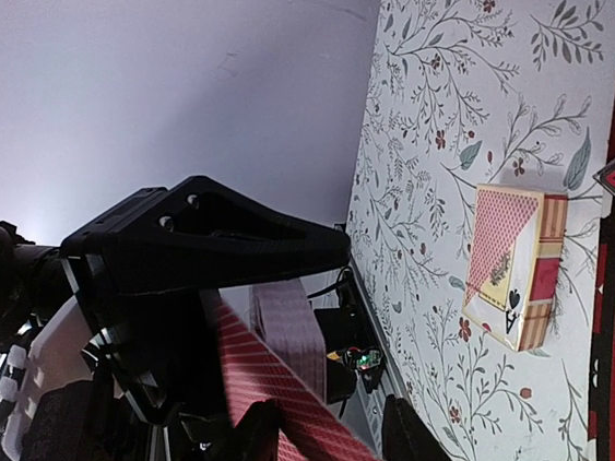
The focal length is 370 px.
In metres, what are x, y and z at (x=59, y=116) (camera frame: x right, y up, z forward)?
(-0.420, 0.189, 0.515)

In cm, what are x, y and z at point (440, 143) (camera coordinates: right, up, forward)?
(11.7, 7.7, 30.9)

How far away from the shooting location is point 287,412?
3.46 inches

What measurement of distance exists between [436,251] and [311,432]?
0.267 m

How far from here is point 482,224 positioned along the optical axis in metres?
0.220

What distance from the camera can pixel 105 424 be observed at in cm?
9.2

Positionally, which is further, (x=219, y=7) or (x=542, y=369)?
(x=219, y=7)

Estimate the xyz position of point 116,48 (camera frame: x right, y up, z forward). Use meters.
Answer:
(-0.297, 0.277, 0.476)

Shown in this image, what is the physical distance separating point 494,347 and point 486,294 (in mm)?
49

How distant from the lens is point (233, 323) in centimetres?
12.3

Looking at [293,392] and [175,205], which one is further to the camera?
[175,205]

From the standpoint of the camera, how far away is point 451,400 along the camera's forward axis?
0.910ft

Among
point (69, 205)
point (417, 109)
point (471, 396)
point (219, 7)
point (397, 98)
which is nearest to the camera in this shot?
point (471, 396)

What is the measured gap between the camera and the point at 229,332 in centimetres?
12.5

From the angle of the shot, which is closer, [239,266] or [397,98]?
[239,266]

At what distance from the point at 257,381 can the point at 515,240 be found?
160 mm

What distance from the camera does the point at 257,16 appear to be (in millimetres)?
487

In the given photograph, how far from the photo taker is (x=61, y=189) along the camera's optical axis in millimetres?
583

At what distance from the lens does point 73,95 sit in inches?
19.75

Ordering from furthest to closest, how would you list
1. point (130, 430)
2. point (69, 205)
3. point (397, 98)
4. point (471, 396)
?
point (69, 205)
point (397, 98)
point (471, 396)
point (130, 430)

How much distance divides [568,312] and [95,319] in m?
0.226

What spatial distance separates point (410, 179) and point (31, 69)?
1.998 feet

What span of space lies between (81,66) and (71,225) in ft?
1.002
